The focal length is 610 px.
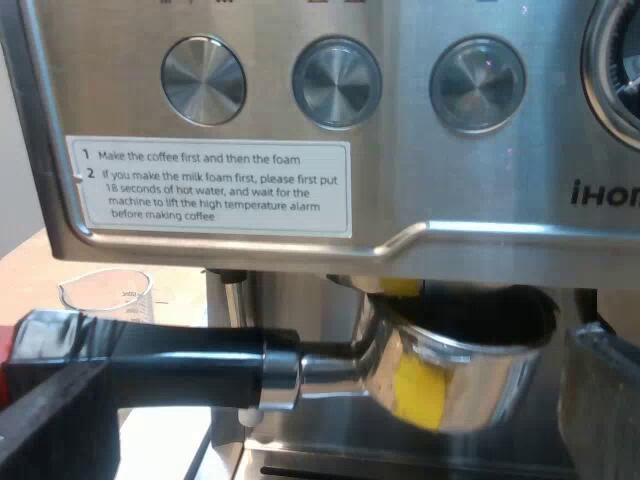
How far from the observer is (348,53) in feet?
0.442

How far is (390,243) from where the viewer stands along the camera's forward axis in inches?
6.07

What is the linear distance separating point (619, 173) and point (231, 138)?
9.0 cm

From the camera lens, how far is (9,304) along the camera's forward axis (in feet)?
1.888

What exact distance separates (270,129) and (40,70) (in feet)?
0.184

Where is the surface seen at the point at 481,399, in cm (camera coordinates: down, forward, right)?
(4.5, 18.5, 4.6)

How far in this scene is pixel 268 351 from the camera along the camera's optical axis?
0.203 metres

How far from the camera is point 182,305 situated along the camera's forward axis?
56.7cm

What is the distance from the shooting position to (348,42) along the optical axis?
0.134 metres

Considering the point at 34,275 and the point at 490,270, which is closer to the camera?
the point at 490,270

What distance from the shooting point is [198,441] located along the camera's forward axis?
344 millimetres

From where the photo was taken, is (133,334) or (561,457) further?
(561,457)

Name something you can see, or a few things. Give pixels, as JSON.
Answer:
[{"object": "plain greyish wall", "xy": [12, 150]}]

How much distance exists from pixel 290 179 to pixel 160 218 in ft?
0.121

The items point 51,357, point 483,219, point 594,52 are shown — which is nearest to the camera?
point 594,52

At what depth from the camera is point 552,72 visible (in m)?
0.131

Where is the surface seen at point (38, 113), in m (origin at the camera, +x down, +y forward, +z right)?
(-0.034, 0.151, -0.071)

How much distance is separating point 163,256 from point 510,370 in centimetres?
10.5
